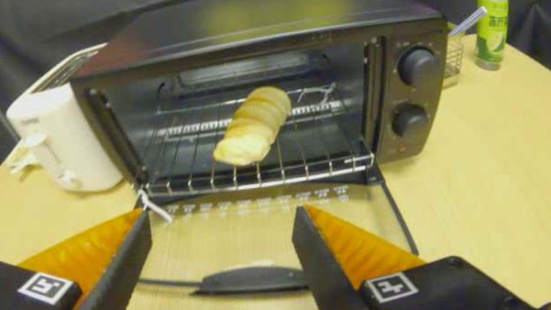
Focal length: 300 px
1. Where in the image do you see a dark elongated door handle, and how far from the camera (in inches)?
(253, 280), 7.8 inches
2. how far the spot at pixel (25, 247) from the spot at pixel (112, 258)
Approx. 12.3 inches
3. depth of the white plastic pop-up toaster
Approx. 10.1 inches
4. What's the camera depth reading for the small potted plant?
No small potted plant visible
